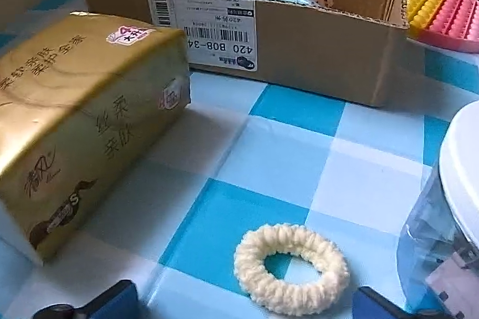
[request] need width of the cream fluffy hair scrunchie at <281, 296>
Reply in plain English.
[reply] The estimated width of the cream fluffy hair scrunchie at <281, 296> is 1.9 in.
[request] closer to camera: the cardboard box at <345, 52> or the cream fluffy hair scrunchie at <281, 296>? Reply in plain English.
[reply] Between the cardboard box at <345, 52> and the cream fluffy hair scrunchie at <281, 296>, the one that comes first in depth is the cream fluffy hair scrunchie.
